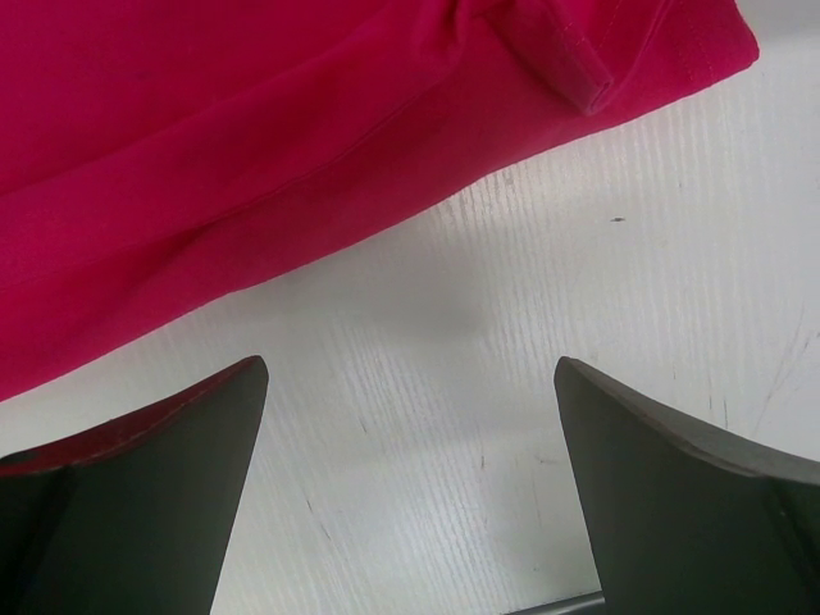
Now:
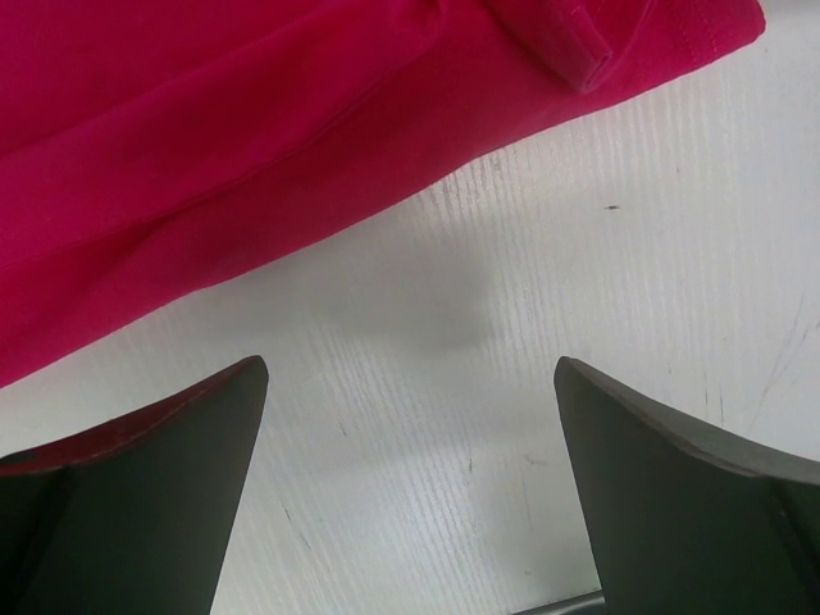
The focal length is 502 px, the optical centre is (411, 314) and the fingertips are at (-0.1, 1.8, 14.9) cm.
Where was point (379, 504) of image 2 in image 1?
[396, 497]
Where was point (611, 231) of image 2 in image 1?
[617, 241]
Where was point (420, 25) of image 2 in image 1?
[440, 55]
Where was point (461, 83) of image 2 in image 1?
[477, 106]
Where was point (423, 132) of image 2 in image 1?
[441, 149]
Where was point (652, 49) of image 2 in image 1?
[653, 75]
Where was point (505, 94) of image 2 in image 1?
[517, 115]
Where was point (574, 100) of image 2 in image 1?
[581, 121]
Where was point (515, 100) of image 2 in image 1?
[526, 121]
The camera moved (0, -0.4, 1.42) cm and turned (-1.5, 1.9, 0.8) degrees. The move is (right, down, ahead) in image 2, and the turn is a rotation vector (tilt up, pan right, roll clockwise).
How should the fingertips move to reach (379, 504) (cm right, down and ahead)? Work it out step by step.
Match in image 1: (396, 497)
Lens distortion: small
Corrected for the turn = (396, 497) rotated by (1.5, -1.9, -0.8) degrees = (382, 483)
Shift in y = 483 - 504 = -21 px
Pixels from centre = 483 - 314 = 169 px
Depth = (focal length * move down - pixels from centre * move ahead) / shift = (502 * (-0.4) - 169 * 1.42) / (-21) = (-200.8 - 239.98) / (-21) = -440.78 / (-21) = 21.0 cm
Right of the camera = (x - centre x) * depth / focal length = (379 - 411) * 21.0 / 502 = -1.3 cm
Down from the camera = (y - centre y) * depth / focal length = (504 - 314) * 21.0 / 502 = 7.9 cm
From the fingertips = (right, down, depth) - fingertips = (-1.3, 7.9, 21.0) - (-0.1, 1.8, 14.9) = (-1.2, 6.1, 6.1) cm
Would the fingertips close on that exact spot? no
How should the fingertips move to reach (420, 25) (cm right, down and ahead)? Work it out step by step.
Match in image 1: (440, 55)
Lens distortion: small
Corrected for the turn = (440, 55) rotated by (1.5, -1.9, -0.8) degrees = (420, 38)
Shift in y = 38 - 25 = 13 px
Pixels from centre = 38 - 314 = -276 px
Depth = (focal length * move down - pixels from centre * move ahead) / shift = (502 * (-0.4) - (-276) * 1.42) / 13 = (-200.8 - (-391.92)) / 13 = 191.12 / 13 = 14.7 cm
Right of the camera = (x - centre x) * depth / focal length = (420 - 411) * 14.7 / 502 = 0.3 cm
Down from the camera = (y - centre y) * depth / focal length = (25 - 314) * 14.7 / 502 = -8.5 cm
From the fingertips = (right, down, depth) - fingertips = (0.3, -8.5, 14.7) - (-0.1, 1.8, 14.9) = (0.4, -10.3, -0.2) cm
Would the fingertips close on that exact spot? no
